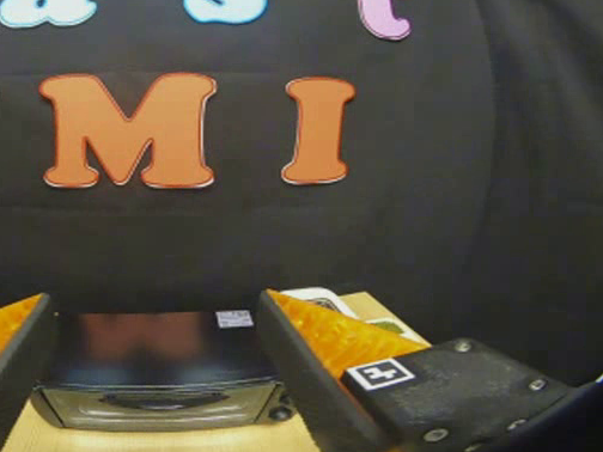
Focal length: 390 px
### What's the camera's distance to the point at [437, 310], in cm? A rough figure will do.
Approx. 127cm.

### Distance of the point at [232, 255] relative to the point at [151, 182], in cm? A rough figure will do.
Approx. 29cm.

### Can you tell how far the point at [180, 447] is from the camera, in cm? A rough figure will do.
Approx. 46cm.

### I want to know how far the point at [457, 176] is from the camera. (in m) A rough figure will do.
Approx. 1.08m.

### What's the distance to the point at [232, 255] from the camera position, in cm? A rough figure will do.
Approx. 95cm.

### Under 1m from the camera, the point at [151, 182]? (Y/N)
Y.

